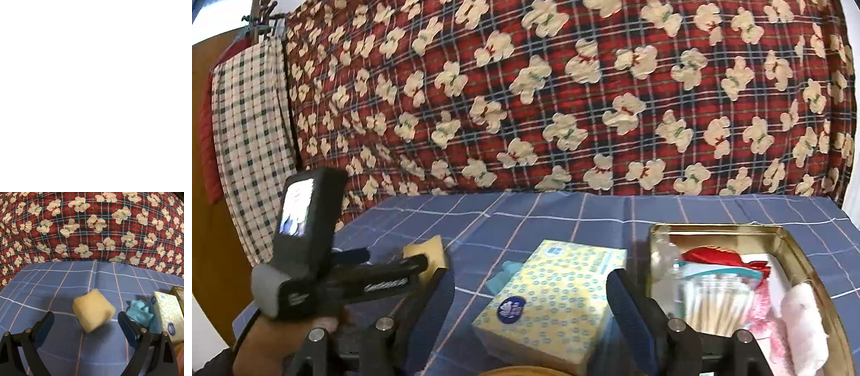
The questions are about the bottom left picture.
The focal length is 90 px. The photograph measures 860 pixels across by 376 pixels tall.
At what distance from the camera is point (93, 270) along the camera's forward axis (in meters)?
0.320

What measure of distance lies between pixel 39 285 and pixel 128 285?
11.47 inches

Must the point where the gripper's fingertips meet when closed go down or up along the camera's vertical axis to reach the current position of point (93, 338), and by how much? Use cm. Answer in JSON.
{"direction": "down", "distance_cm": 5.8}

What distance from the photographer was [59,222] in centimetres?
25.2

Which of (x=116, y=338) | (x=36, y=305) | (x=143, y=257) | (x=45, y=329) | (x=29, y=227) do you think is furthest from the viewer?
(x=143, y=257)

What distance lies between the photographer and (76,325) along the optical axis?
0.156m

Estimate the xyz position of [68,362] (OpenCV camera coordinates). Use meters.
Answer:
(-0.037, 0.130, 0.096)

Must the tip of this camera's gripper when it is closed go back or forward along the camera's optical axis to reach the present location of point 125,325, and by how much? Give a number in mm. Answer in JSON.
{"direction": "back", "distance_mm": 44}

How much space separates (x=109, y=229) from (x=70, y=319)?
1.054 feet

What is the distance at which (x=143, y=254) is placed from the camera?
34.1 cm

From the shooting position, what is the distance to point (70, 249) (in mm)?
339

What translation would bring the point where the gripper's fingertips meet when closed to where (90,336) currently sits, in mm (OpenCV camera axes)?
(9, 55, 12)

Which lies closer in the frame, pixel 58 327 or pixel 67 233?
pixel 58 327

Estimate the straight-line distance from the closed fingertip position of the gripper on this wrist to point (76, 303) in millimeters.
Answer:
30

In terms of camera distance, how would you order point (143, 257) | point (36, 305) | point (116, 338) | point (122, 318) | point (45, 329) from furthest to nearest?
point (143, 257), point (36, 305), point (116, 338), point (122, 318), point (45, 329)

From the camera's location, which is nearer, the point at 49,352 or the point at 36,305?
the point at 49,352

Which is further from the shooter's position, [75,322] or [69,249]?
[69,249]

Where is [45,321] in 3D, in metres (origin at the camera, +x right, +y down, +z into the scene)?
(-0.050, 0.041, 0.077)

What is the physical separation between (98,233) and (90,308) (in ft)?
0.915

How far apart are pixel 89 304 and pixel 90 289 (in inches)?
3.72

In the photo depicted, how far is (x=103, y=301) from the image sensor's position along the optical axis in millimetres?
156

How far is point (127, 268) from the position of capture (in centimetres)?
35.3

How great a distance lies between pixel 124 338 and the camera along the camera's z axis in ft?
0.445

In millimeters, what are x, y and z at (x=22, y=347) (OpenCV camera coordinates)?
(-52, 48, 36)

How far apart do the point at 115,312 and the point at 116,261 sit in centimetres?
26.5

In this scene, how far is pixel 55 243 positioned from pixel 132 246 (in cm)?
33.1

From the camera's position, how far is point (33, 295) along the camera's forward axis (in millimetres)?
209
